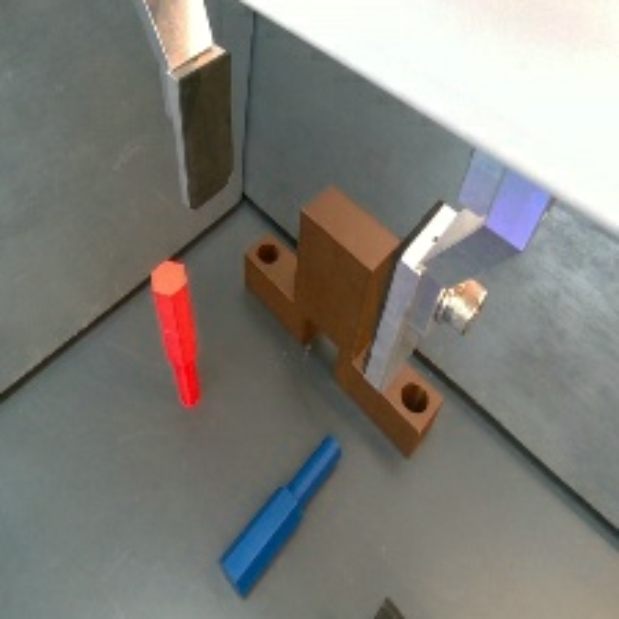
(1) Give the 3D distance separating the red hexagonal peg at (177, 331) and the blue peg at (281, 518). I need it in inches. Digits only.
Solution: 4.4
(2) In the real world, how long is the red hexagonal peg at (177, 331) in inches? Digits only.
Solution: 3.8
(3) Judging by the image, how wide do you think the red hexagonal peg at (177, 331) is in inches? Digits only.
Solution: 0.8
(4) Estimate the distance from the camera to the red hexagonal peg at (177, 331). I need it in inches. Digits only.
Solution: 10.8
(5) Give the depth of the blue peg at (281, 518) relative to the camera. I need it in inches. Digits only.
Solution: 10.7
